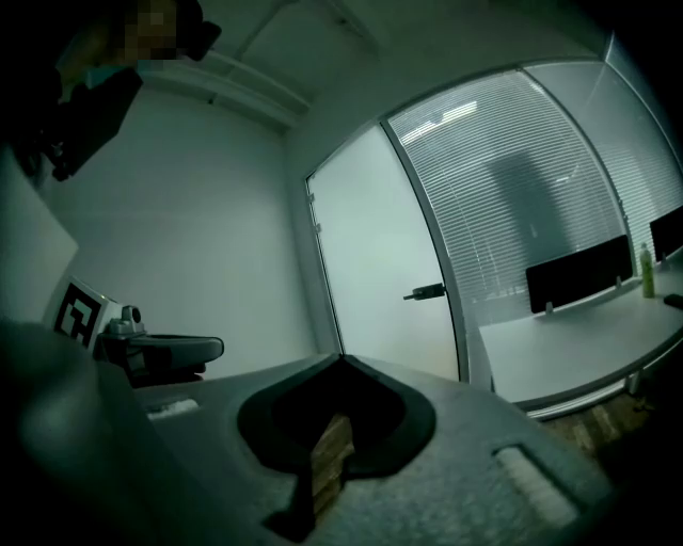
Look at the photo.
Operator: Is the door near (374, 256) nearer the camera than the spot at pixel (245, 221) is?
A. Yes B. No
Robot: A.
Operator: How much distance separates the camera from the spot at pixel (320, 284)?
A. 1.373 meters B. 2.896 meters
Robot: A.
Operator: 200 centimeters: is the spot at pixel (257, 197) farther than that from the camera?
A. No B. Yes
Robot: A.
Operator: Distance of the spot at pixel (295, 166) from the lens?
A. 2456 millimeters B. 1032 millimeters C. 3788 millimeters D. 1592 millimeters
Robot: D.
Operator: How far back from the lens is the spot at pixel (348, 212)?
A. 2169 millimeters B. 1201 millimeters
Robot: B.
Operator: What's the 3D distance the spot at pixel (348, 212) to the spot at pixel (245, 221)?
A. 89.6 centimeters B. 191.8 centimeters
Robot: A.
